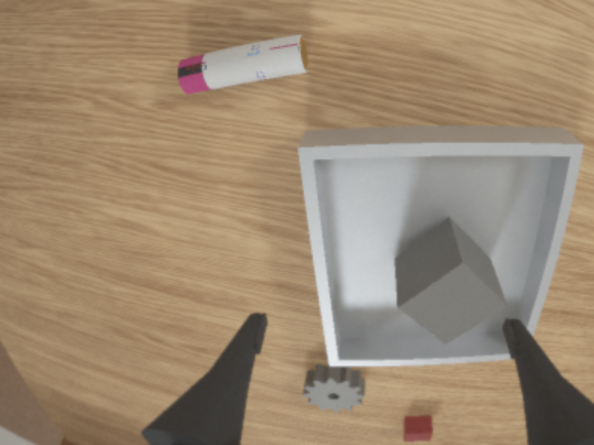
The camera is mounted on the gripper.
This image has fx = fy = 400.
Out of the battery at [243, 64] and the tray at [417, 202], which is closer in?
The battery
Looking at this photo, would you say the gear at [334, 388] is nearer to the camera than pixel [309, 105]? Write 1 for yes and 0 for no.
0
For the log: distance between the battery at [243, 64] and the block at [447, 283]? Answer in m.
0.163 meters
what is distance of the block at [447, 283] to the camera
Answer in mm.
215 millimeters
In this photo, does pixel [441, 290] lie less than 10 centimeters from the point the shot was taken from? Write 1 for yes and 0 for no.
0
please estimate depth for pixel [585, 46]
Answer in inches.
6.8 inches
